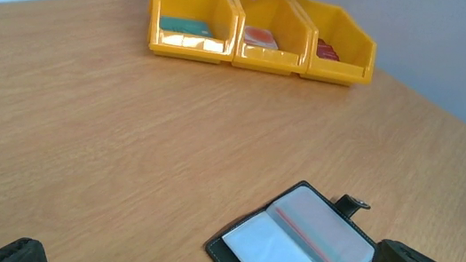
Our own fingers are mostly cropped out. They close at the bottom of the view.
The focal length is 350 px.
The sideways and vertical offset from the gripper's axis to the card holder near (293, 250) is 7.5 cm right and 15.6 cm down.
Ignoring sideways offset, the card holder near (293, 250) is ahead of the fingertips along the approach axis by 16.7 cm.
